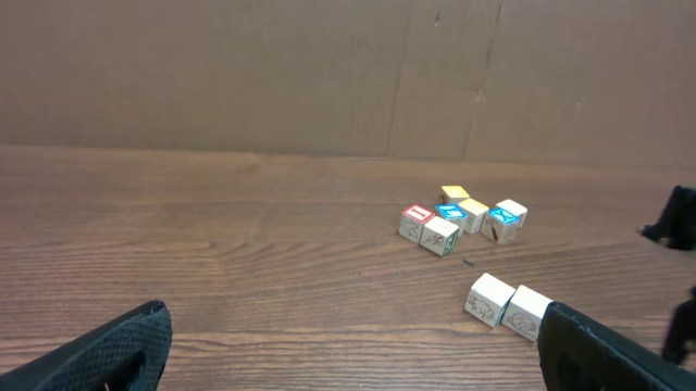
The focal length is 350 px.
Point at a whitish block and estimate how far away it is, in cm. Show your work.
Pixel: (492, 292)
Edge pixels: (478, 318), (498, 281)
Apparent span = √((498 − 478)² + (318 − 281)²) = 42 px
Actual span ≈ 3.9 cm
Depth = focal length × actual span / apparent span = 350 × 3.9 / 42 = 32.5 cm
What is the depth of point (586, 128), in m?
0.66
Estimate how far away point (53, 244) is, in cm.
35.9
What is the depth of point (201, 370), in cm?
25.7
